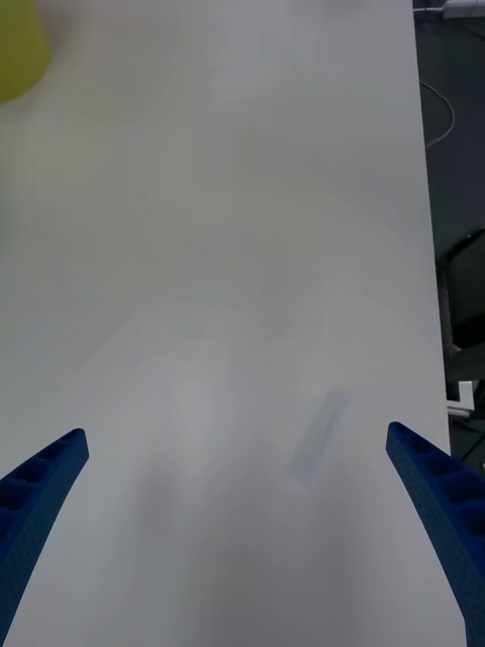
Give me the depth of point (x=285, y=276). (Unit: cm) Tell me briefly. From the viewpoint of this photo, point (x=285, y=276) is 36.4 centimeters away.
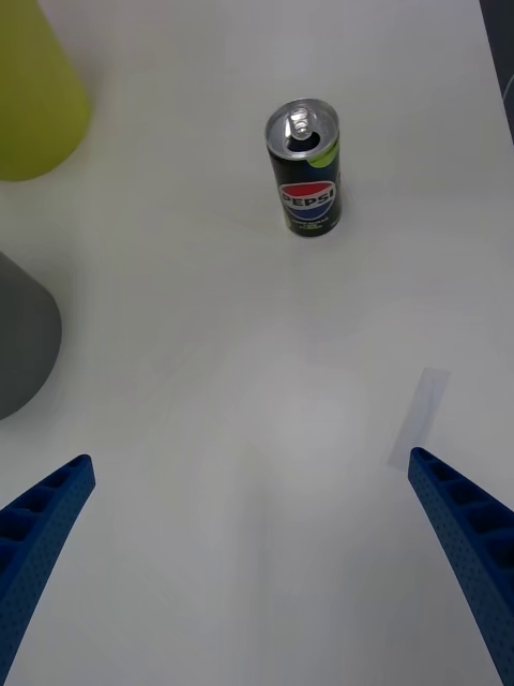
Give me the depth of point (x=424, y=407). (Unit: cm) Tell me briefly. From the viewpoint of this photo, point (x=424, y=407) is 31.5 centimeters away.
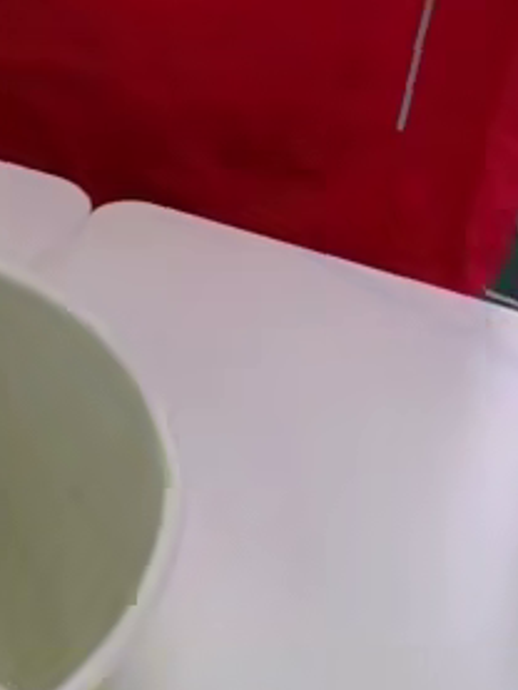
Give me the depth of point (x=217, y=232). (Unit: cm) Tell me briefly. From the viewpoint of this photo, point (x=217, y=232) is 76.7 centimeters away.
